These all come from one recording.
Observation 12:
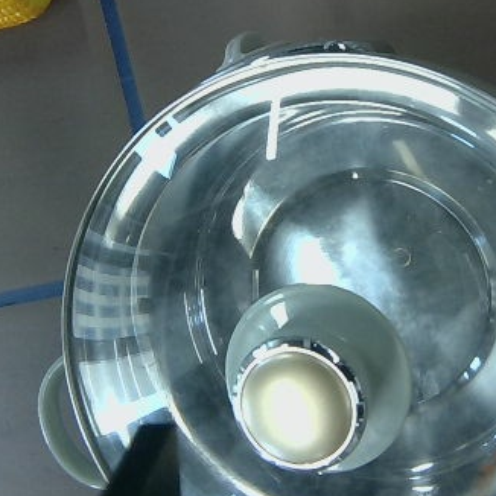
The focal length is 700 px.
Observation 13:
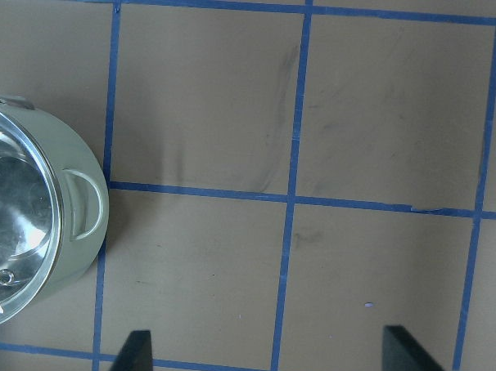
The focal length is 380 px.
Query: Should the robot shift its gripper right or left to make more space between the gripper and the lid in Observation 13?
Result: right
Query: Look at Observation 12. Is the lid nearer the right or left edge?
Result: right
